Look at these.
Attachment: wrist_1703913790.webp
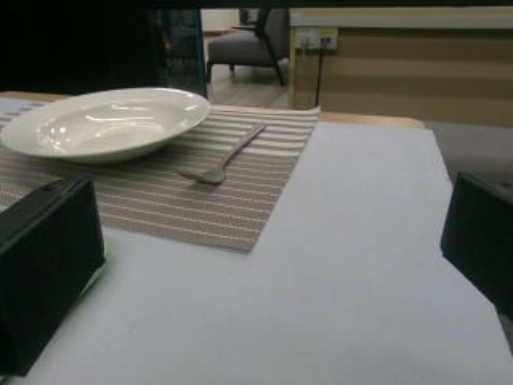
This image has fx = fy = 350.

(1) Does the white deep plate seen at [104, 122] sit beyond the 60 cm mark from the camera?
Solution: No
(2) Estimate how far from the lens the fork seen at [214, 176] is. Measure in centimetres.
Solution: 31.5 cm
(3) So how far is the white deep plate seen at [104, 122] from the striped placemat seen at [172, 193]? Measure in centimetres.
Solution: 19.1 cm
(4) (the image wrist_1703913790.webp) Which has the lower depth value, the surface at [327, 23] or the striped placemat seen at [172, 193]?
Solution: The striped placemat seen at [172, 193]
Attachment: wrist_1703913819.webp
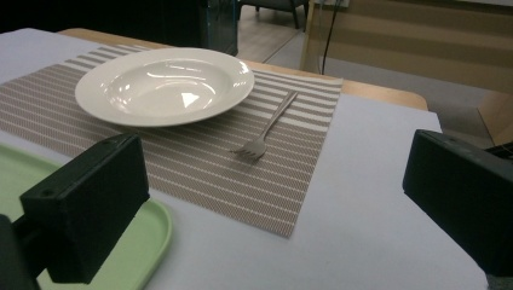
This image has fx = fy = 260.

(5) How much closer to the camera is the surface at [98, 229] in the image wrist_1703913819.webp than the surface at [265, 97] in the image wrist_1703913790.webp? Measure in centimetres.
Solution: 305.4 cm
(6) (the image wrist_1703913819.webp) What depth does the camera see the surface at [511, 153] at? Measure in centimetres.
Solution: 101.5 cm
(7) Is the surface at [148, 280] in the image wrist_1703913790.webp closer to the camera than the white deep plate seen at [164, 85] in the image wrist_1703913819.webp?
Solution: Yes
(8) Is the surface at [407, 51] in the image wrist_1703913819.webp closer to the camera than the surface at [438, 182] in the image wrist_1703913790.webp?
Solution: No
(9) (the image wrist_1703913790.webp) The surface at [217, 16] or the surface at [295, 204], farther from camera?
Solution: The surface at [217, 16]
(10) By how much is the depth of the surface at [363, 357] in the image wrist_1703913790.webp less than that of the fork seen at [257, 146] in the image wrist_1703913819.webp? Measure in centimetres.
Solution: 12.2 cm
